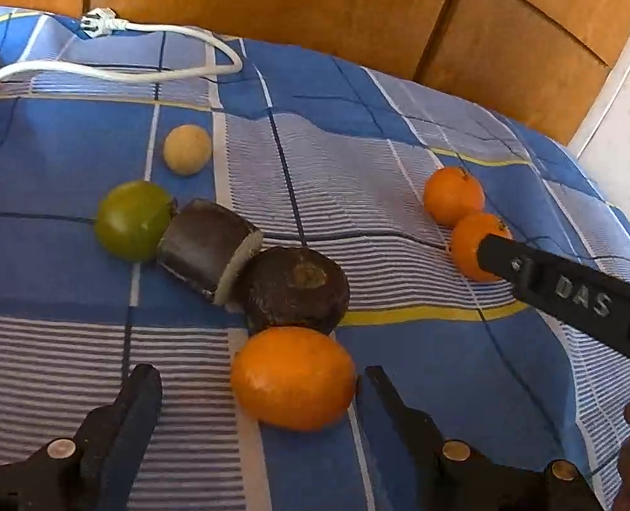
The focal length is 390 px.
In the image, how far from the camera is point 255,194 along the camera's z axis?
20.0 centimetres

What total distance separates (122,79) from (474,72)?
0.447 meters

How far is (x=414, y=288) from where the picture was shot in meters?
0.191

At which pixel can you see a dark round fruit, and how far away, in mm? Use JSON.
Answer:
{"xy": [296, 288], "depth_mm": 142}

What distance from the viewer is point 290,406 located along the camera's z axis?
11.0 cm

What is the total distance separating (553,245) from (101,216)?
28.6 cm

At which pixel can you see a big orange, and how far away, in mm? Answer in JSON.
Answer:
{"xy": [293, 378], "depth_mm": 110}

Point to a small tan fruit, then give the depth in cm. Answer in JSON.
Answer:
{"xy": [186, 148], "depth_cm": 18.7}

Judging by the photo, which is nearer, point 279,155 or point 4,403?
point 4,403

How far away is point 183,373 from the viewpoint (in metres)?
0.125

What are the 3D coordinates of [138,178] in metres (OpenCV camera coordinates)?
(-0.087, -0.040, 0.179)

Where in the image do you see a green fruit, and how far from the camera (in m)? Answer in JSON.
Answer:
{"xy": [134, 218], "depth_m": 0.134}

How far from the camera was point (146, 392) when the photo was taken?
9.5cm

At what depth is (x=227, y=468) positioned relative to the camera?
4.23 inches

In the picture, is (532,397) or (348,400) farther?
(532,397)

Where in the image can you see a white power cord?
[117,76]

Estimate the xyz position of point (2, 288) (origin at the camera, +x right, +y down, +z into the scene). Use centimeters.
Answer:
(-12.0, 1.2, 11.6)

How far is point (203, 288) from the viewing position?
0.441ft

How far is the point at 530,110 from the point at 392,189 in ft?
1.492

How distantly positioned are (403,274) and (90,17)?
1.189 ft

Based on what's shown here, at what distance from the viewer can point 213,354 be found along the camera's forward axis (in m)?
0.134

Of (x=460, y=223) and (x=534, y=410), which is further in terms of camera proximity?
(x=460, y=223)
